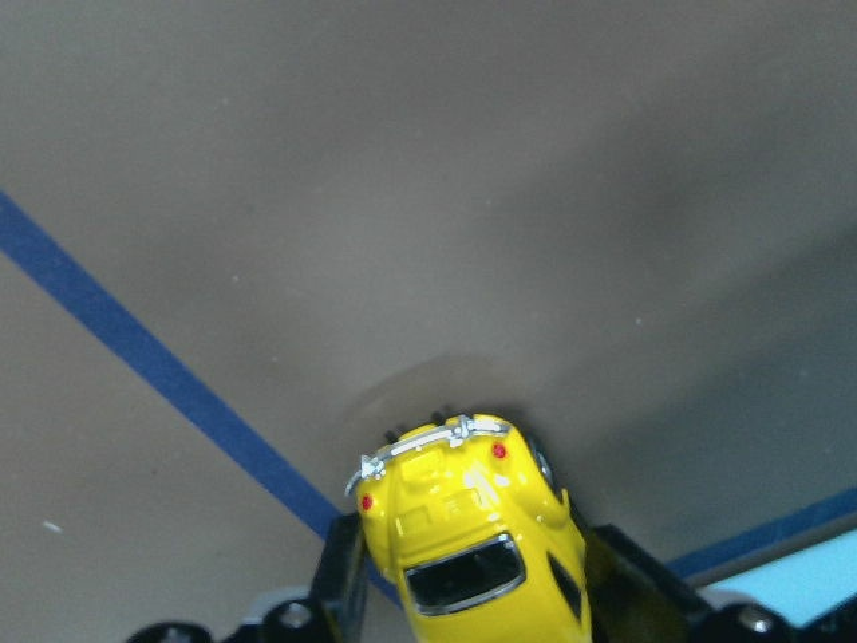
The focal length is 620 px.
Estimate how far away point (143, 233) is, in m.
0.122
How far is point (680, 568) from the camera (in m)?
0.178
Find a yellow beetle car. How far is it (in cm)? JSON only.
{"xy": [472, 532], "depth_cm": 12.5}
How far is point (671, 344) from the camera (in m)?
0.139
